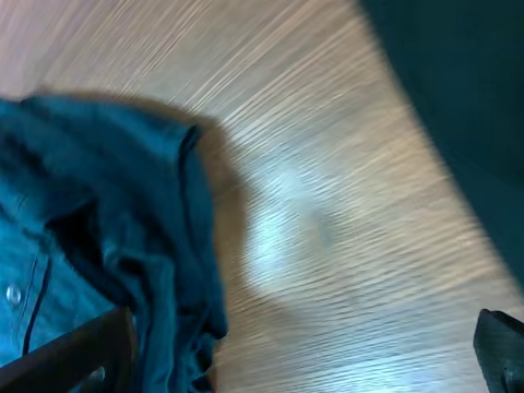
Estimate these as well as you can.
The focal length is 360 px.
[request] Which direction, left or right, aligns the end effector with the button at (12, 290)?
[reply] left
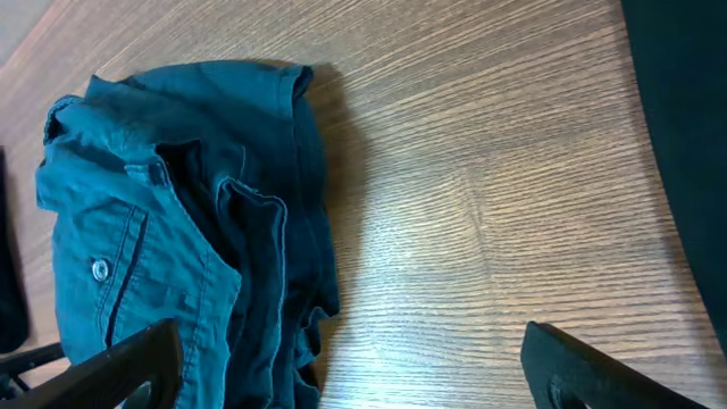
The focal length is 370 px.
[request] Which direction, left or right, aligns the end effector with the button?
[reply] left
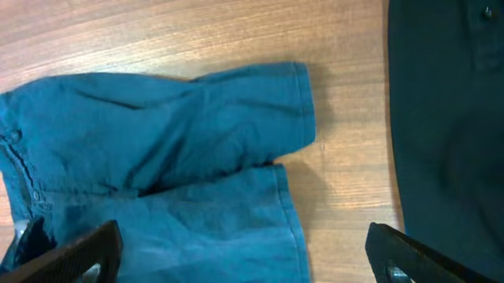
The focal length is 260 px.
[request] Which direction, left or right, aligns the end effector with the dark navy fabric shorts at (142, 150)?
[reply] left
